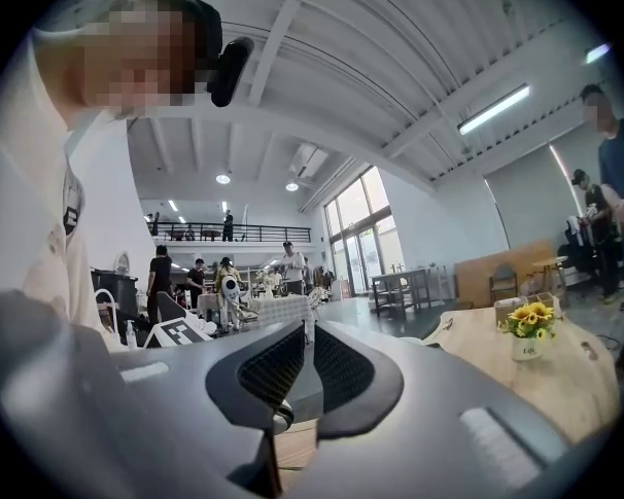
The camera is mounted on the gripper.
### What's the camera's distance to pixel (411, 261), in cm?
345.8 cm

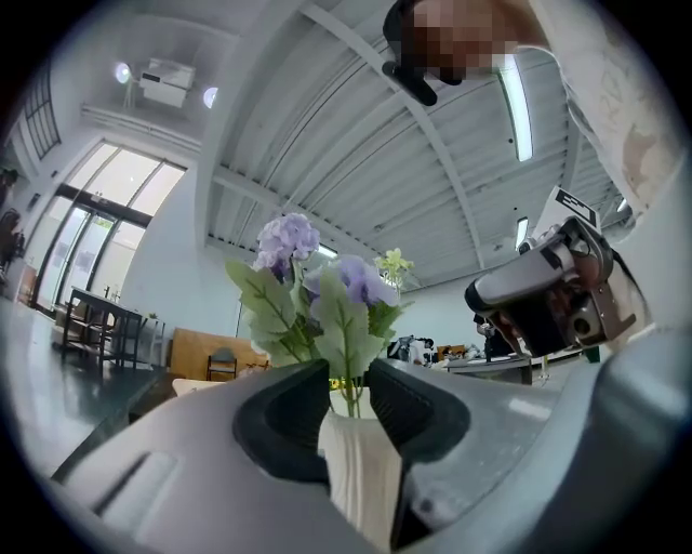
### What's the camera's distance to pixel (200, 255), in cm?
263.1 cm

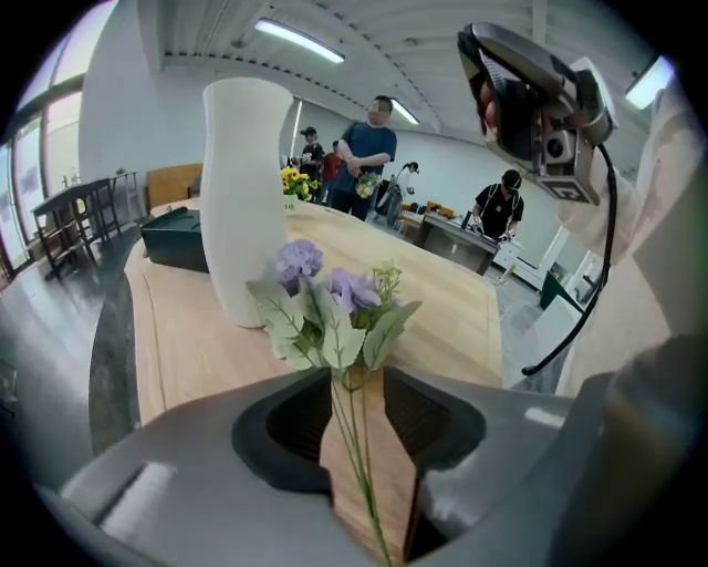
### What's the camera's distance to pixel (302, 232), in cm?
45.0 cm

